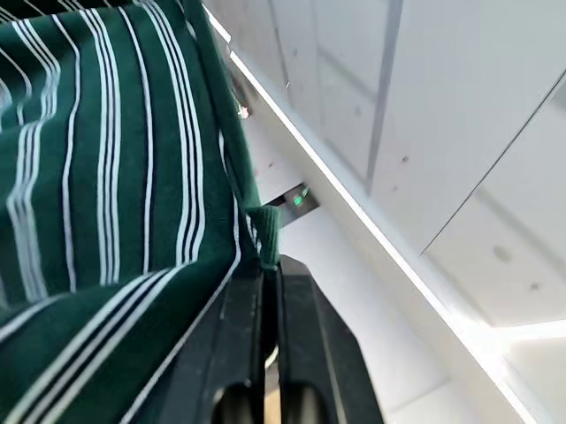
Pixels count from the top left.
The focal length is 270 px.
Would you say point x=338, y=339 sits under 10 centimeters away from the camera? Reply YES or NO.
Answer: YES
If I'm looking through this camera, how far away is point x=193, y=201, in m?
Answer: 0.110 meters
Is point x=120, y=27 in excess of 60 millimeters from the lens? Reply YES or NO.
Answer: YES
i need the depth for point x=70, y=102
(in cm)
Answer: 14.0 centimeters
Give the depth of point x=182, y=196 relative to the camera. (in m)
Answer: 0.112 meters
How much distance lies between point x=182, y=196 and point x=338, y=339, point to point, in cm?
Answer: 8.4 centimeters
